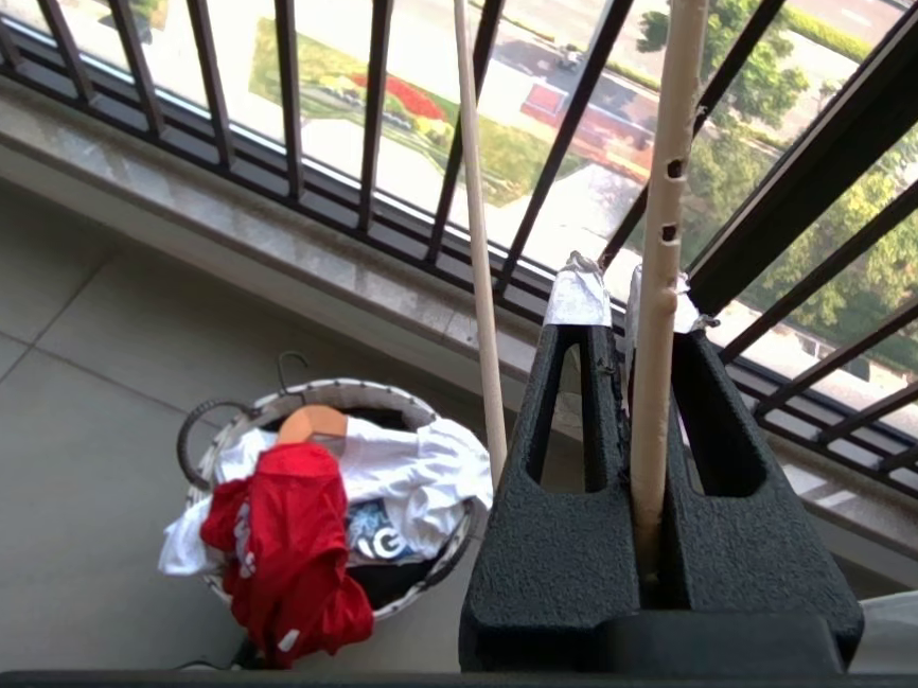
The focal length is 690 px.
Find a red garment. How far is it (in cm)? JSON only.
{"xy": [275, 522], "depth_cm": 85.1}
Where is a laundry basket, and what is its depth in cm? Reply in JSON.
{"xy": [369, 400], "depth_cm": 105.8}
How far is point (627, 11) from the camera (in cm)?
69.4
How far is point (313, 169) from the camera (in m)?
1.149
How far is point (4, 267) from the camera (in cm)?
129.2
